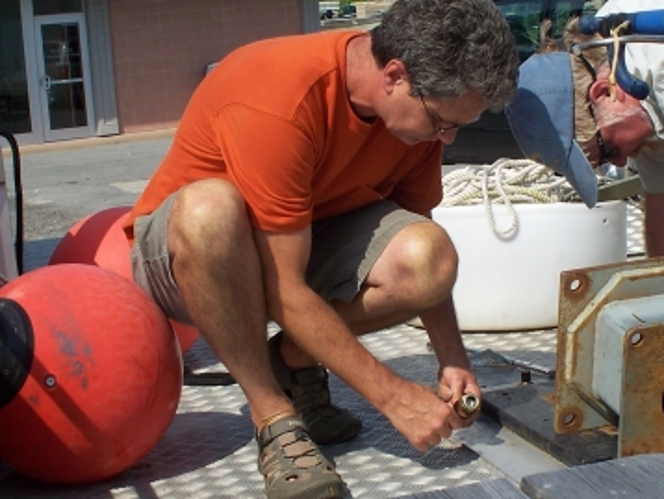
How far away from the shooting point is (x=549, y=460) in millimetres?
3370

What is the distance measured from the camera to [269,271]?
134 inches

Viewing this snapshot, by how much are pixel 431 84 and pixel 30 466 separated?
1428mm

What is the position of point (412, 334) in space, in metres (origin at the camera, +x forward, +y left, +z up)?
(5.03, -0.31, -0.32)

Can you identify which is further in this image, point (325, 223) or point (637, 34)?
point (325, 223)

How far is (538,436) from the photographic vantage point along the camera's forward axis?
11.4 feet

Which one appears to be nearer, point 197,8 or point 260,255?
point 260,255

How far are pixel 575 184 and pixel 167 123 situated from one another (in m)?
19.4

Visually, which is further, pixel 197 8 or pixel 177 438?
pixel 197 8

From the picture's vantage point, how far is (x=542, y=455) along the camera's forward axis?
3430 millimetres

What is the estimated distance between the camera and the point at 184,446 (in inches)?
155

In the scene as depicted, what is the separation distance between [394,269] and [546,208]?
1.41 metres

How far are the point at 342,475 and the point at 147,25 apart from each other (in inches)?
777

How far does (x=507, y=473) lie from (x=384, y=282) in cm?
63

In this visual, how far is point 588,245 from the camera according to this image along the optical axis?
194 inches

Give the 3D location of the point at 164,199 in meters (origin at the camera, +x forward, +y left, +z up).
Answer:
(3.71, 0.46, 0.14)

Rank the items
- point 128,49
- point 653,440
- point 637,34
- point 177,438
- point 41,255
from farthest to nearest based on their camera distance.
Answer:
point 128,49
point 41,255
point 177,438
point 653,440
point 637,34

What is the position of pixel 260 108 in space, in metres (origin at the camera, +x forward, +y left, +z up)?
(3.29, 0.17, 0.35)

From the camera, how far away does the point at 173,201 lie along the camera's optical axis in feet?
11.5

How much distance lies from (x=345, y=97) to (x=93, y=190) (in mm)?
10473

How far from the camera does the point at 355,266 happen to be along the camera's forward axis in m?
3.70

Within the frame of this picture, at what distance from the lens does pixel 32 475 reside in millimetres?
3532

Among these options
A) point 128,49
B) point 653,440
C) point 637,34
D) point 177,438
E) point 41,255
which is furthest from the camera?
point 128,49
